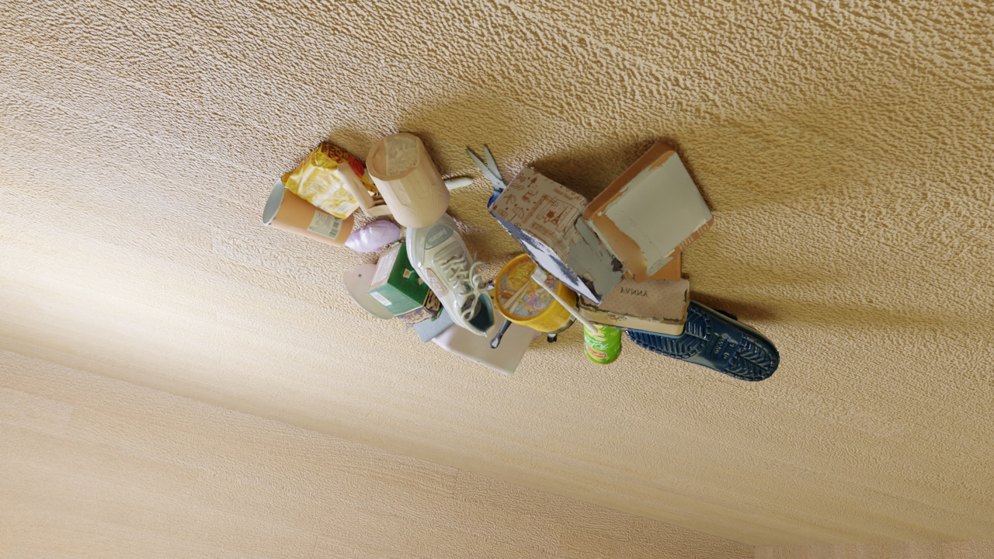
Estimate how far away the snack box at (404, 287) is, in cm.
120.6
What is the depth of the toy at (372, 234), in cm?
115.9
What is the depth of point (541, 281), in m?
1.08
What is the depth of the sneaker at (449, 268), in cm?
109.6
